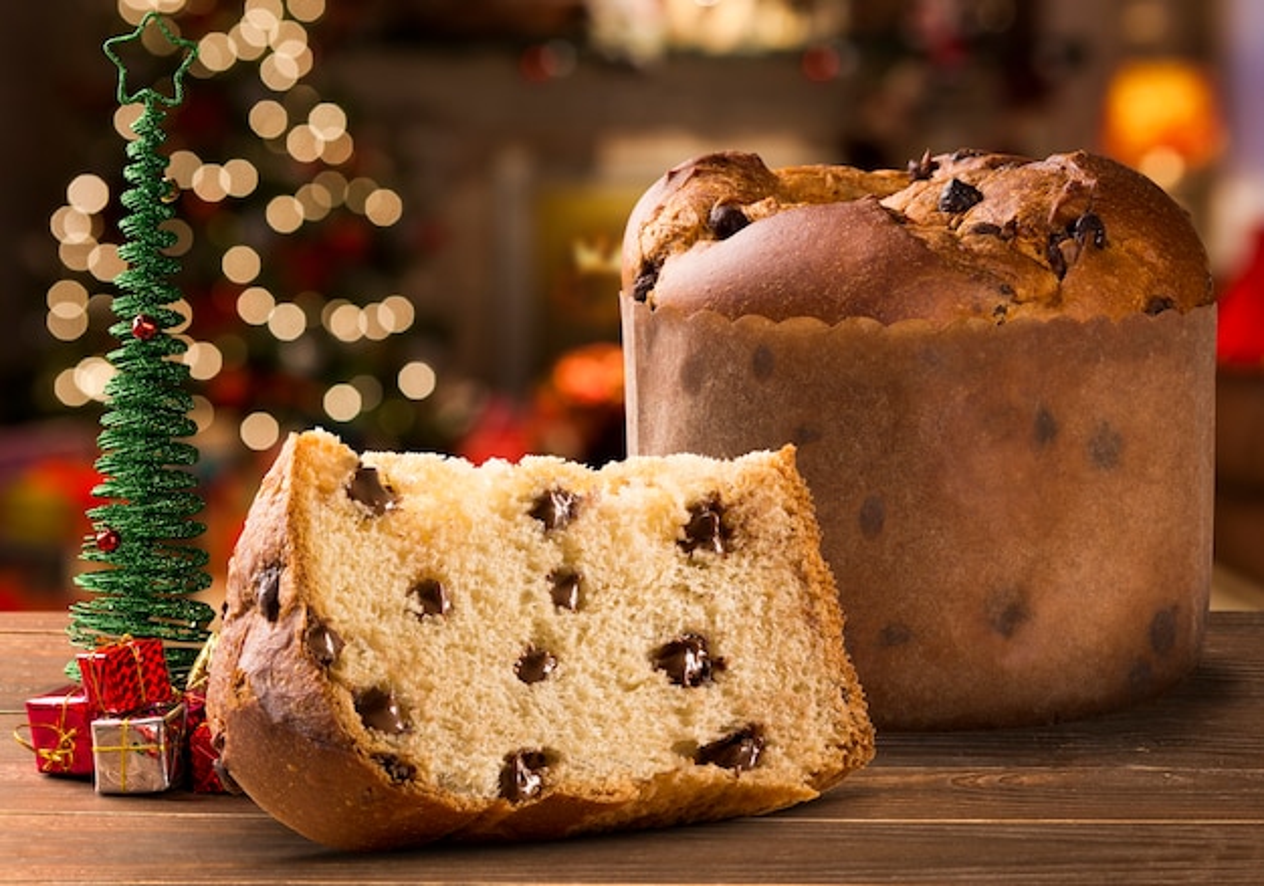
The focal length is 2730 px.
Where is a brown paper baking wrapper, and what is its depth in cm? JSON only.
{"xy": [974, 491], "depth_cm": 79.2}
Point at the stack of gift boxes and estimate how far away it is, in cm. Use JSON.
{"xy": [126, 723], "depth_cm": 74.2}
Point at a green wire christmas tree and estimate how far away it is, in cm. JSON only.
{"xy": [148, 418], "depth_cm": 78.6}
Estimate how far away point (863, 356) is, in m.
0.79
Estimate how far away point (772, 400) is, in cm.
80.3
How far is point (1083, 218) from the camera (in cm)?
79.7
